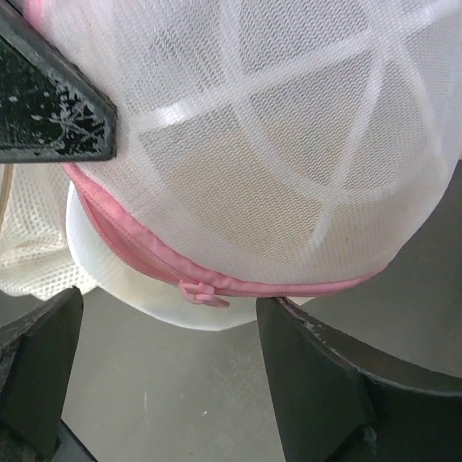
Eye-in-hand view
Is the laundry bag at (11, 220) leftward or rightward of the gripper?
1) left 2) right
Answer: 1
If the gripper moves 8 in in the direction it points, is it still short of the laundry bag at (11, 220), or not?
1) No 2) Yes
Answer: 1
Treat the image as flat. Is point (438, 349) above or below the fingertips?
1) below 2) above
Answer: 1
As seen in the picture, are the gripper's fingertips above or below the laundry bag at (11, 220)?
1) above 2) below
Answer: 2
